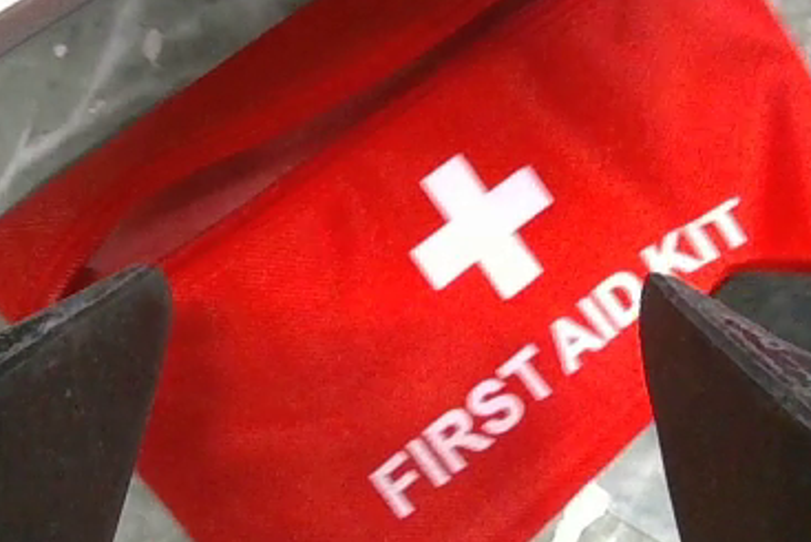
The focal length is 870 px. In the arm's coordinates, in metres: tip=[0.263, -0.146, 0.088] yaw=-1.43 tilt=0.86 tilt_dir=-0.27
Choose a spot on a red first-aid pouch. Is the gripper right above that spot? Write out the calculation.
Red first-aid pouch: pixel (405, 211)
Where the gripper would land: (347, 252)
Error right in the picture ≈ 0.013 m
Error up in the picture ≈ 0.008 m
Picture right, in the arm's axes = (cos(yaw), sin(yaw)) = (cos(-1.43), sin(-1.43)) = (0.140, -0.990)
Picture up, in the arm's axes = (-sin(yaw), cos(yaw)) = (0.990, 0.140)
Move = error right × picture right + error up × picture up = 0.013 × (0.140, -0.990) + 0.008 × (0.990, 0.140) = (0.010, -0.012) m
Goal = tip + move = (0.263, -0.146) + (0.010, -0.012) = (0.273, -0.158) m
Length of the move = √(0.010² + (-0.012)²) = 0.016 m
Lined up (within 0.02 m)? 0.016 < 0.02, so yes
